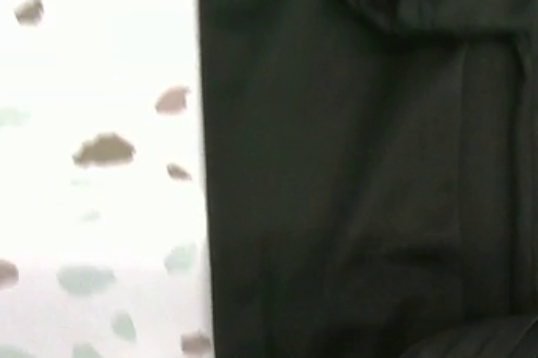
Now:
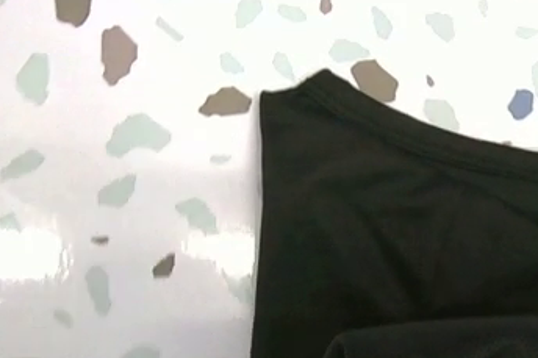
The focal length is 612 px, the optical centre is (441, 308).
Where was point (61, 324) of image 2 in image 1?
out of view
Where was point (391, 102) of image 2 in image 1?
out of view
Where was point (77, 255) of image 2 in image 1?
out of view
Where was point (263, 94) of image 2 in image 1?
out of view
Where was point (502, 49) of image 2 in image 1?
out of view
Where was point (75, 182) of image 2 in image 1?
out of view
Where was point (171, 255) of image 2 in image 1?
out of view
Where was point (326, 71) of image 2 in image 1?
out of view
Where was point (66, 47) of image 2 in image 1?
out of view
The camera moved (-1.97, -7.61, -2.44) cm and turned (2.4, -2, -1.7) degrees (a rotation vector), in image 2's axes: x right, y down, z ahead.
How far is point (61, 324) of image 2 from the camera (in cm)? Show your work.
Same point in image 1: out of view, so can't triangulate
Depth ≈ 21.6 cm
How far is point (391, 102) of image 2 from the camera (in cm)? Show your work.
Same point in image 1: out of view, so can't triangulate
Depth ≈ 26.0 cm
